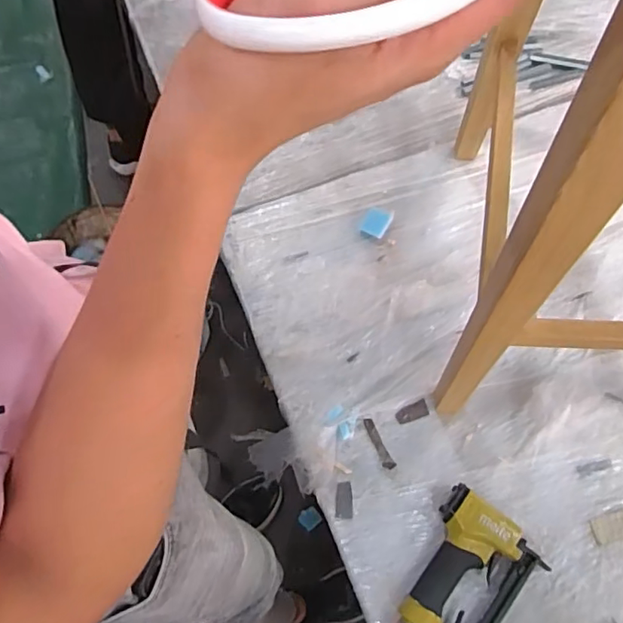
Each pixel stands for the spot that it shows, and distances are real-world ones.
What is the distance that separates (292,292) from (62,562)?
0.588 m

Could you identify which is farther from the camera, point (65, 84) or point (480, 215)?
point (65, 84)

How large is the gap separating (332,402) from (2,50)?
1806mm

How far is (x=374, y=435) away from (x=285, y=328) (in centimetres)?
19.6

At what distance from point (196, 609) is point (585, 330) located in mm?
467

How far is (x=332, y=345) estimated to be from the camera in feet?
2.535

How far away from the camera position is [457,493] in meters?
0.638

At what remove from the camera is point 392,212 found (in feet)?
2.775

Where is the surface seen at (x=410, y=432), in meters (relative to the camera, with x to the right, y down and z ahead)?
(0.133, 0.160, 0.712)

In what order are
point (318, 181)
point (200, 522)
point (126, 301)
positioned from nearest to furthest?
point (126, 301), point (200, 522), point (318, 181)

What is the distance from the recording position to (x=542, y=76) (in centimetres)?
95.9

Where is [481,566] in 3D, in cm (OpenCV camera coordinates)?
(20.5, 30.6, 62.2)

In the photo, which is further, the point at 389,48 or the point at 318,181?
the point at 318,181

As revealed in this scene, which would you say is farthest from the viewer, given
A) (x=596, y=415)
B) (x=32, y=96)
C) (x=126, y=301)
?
(x=32, y=96)

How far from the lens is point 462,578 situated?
62.3 centimetres

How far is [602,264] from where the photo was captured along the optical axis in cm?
80.3

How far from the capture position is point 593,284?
777 millimetres

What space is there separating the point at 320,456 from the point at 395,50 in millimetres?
572

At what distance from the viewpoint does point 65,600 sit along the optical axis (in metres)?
0.250

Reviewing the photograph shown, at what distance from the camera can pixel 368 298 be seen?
79.6cm

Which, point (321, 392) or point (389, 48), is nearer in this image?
point (389, 48)

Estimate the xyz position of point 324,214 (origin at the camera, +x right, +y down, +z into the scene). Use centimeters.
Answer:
(2.2, -14.6, 86.7)

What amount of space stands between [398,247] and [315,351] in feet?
0.668
